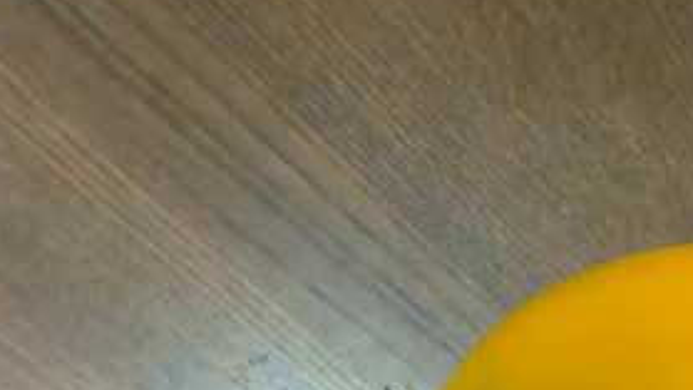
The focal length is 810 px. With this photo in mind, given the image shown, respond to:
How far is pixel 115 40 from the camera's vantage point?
0.604ft

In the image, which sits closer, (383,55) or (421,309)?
(383,55)

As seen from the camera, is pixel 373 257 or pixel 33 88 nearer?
pixel 33 88

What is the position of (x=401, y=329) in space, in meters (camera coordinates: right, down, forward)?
(0.015, 0.036, 0.220)

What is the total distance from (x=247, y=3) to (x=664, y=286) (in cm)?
12.7

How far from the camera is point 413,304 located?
218 millimetres

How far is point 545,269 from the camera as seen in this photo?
21.9 cm

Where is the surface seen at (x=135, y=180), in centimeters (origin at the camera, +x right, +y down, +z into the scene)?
(-4.9, -0.4, 19.6)

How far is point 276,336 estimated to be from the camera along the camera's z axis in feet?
0.71

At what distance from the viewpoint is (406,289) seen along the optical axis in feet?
0.71

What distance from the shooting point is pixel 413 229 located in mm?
210

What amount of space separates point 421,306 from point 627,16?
0.306 feet

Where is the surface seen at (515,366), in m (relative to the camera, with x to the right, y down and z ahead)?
(0.018, 0.018, 0.084)

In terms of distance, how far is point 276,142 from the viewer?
0.646 ft

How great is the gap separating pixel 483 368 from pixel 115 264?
0.446 ft

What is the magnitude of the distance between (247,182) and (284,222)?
14 mm

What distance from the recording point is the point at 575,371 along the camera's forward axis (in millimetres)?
79

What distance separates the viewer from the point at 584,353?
0.08m

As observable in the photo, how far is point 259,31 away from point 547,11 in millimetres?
69

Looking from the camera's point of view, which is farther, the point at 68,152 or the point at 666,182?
the point at 666,182

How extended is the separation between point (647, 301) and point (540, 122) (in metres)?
0.13
